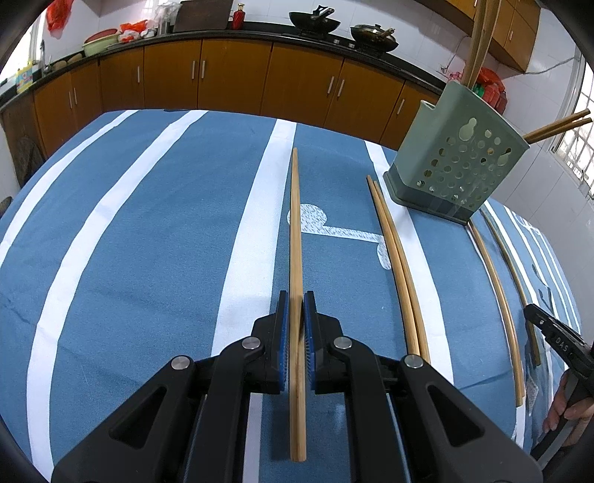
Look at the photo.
Tell me the distance from the camera to pixel (183,173). Tell me briefly.
=> 18.3 cm.
how much further back is pixel (286,109) compared to the bamboo chopstick located at (295,230)
Tell me briefly.
=> Just about 98.0 cm.
Estimate depth: the green perforated utensil holder located at (459,163). Tell me briefly.
=> 17.6 cm or so.
Going by depth from the camera, is pixel (277,382) the nearer one relative to pixel (255,109)?
=> Yep
How far into the scene is pixel (116,193), counting from the camera? Tell me briefly.
=> Looks like 15.1 cm.
